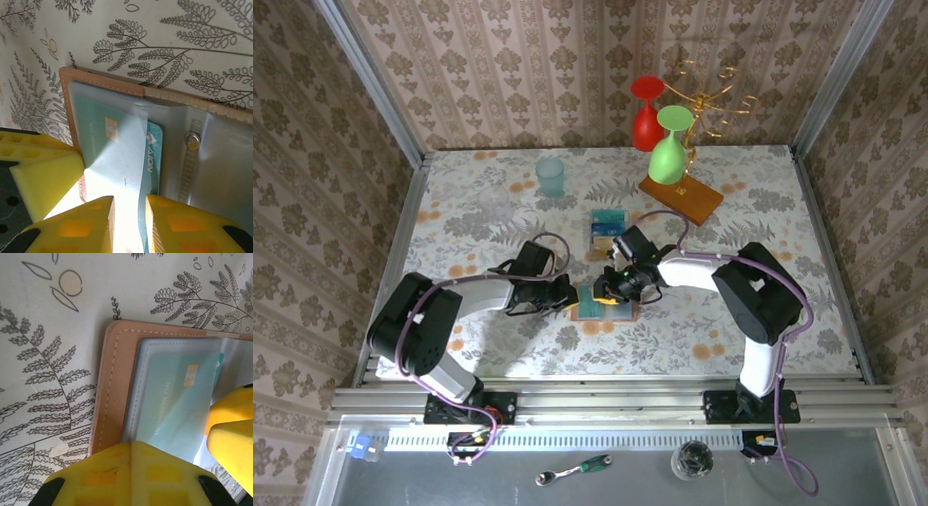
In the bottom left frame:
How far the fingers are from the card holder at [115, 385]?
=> 34 mm
